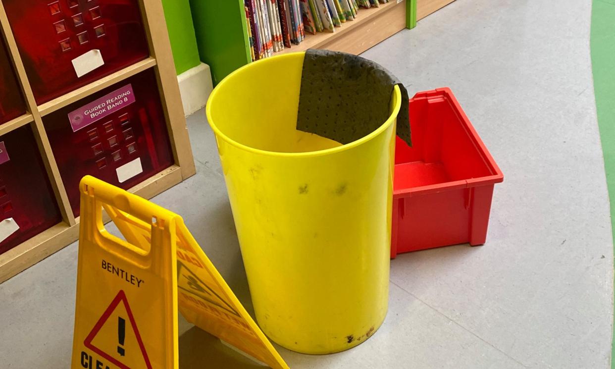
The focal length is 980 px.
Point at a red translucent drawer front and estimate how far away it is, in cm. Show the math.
Position in the image: (112, 137)
Opposite edges: (60, 169), (161, 107)
Apparent size = √((161 − 60)² + (169 − 107)²) = 119 px
Physical size ≈ 26.7 cm
Distance = focal length × physical size / apparent size = 980 × 26.7 / 119 = 219.9 cm
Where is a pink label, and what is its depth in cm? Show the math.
Position in the image: (101, 107)
Opposite edges: (71, 124), (132, 91)
Apparent size = √((132 − 71)² + (124 − 91)²) = 69 px
Physical size ≈ 15.3 cm
Distance = focal length × physical size / apparent size = 980 × 15.3 / 69 = 217.3 cm
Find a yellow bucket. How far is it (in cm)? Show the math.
Position in the image: (305, 210)
Opposite edges: (261, 62), (347, 347)
Apparent size = √((347 − 261)² + (347 − 62)²) = 298 px
Physical size ≈ 54.8 cm
Distance = focal length × physical size / apparent size = 980 × 54.8 / 298 = 180.2 cm
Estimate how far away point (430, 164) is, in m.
2.346
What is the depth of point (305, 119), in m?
1.961
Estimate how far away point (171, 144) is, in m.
2.340
